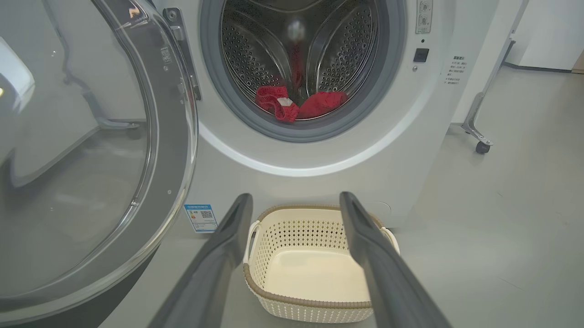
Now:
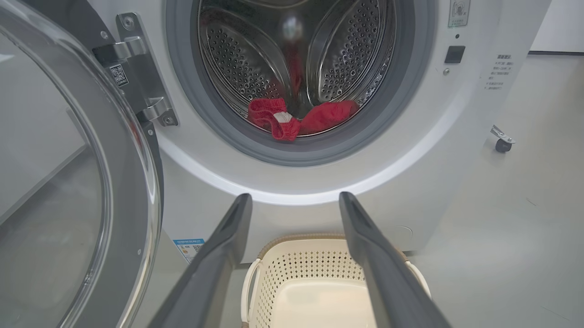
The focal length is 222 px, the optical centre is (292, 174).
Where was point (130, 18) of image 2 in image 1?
[174, 12]
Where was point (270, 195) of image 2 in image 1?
[271, 167]
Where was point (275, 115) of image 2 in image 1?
[279, 99]
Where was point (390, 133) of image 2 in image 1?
[372, 117]
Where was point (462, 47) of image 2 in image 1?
[427, 49]
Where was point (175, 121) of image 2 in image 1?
[199, 96]
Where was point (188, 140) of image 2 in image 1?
[208, 114]
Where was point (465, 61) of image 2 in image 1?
[429, 60]
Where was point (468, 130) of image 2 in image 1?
[434, 117]
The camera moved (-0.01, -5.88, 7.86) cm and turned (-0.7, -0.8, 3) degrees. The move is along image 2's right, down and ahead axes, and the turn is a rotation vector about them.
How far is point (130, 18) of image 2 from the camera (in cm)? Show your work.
Same point in image 1: (174, 12)
Lens distortion: too large to triangulate
Estimated depth ≈ 23.5 cm
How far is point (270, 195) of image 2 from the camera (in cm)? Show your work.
Same point in image 1: (271, 167)
Lens distortion: small
With the camera's turn undone = (271, 167) rotated by (0.7, 0.8, -3) degrees = (274, 165)
Disparity in y = 165 - 195 = -30 px
Pixels from centre = 165 - 174 = -9 px
Depth = (focal length · move down - pixels from centre · move ahead) / disparity = (222 · (-5.88) - (-9) · 7.86) / (-30) = (-1305.36 - (-70.74)) / (-30) = -1234.62 / (-30) = 41.2 cm
